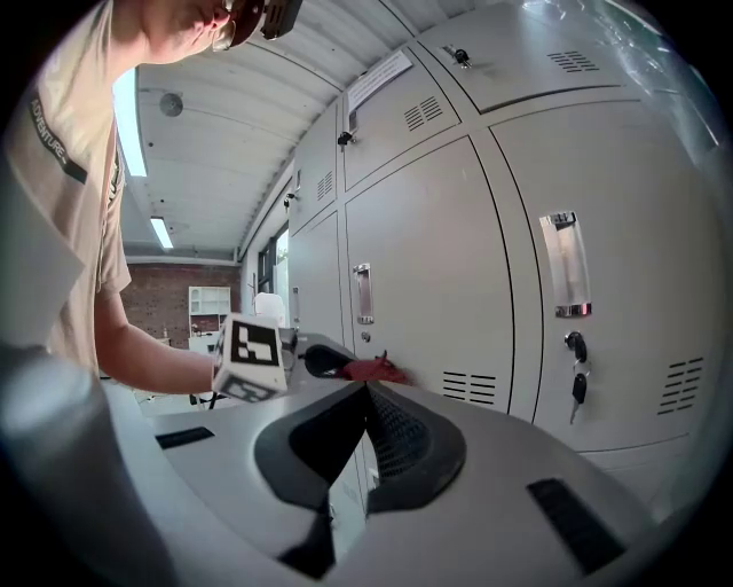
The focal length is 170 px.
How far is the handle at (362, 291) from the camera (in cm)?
31.1
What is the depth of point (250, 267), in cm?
327.9
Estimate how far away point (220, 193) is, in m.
1.767
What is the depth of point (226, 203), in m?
2.010
